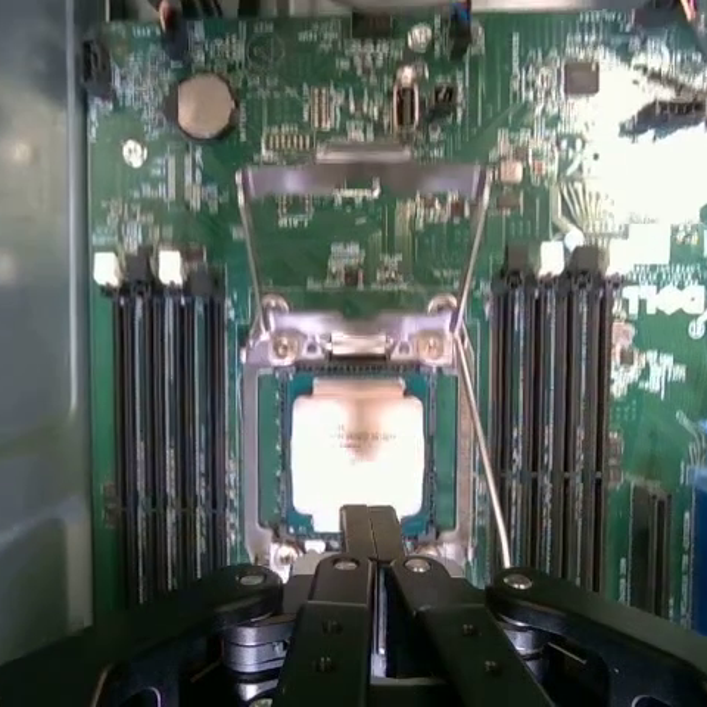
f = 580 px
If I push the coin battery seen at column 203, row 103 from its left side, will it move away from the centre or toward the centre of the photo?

Toward the centre

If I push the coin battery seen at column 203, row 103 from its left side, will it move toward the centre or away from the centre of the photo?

Toward the centre

